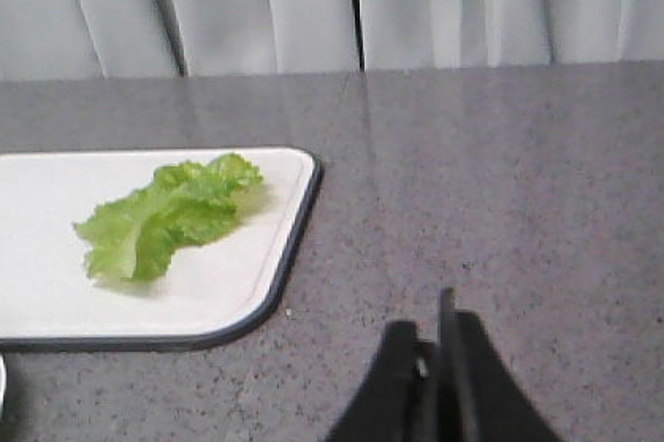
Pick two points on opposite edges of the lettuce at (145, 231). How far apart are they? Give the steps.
Actual size: about 13.8 cm
Endpoints: (86, 268), (253, 164)
Size in pixels = sqrt((253 - 86)^2 + (268 - 164)^2) = 197 px
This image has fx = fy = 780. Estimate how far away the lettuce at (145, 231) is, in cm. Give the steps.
Distance from the camera = focal length * actual size / size in pixels = 780 * 13.8 / 197 = 54.6 cm
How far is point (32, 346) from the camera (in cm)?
46.5
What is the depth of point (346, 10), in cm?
79.3
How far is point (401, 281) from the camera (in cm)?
50.6
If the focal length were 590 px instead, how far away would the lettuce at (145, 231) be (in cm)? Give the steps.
Distance from the camera = focal length * actual size / size in pixels = 590 * 13.8 / 197 = 41.3 cm
